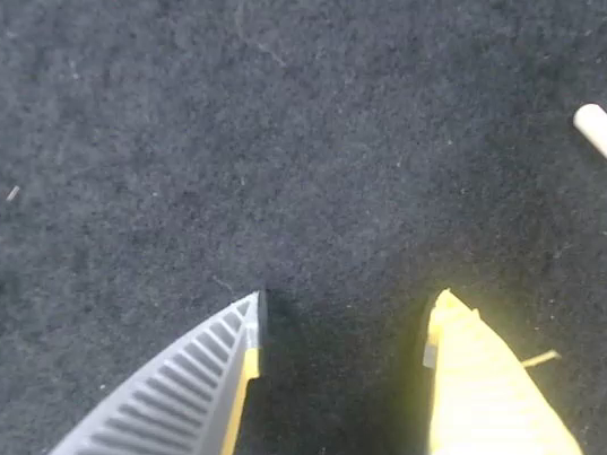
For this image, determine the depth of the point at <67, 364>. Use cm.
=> Close to 12.7 cm.
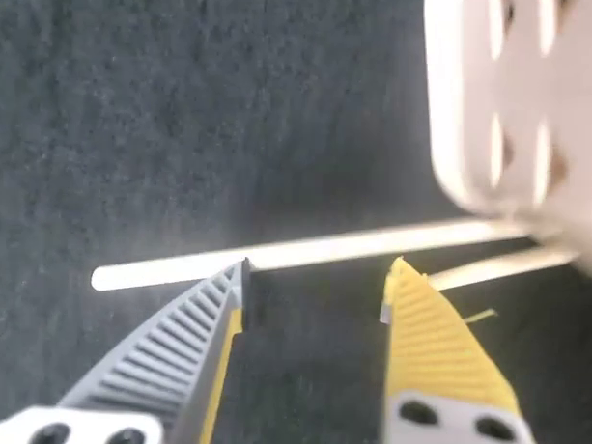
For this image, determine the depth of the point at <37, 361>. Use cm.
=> Close to 13.9 cm.
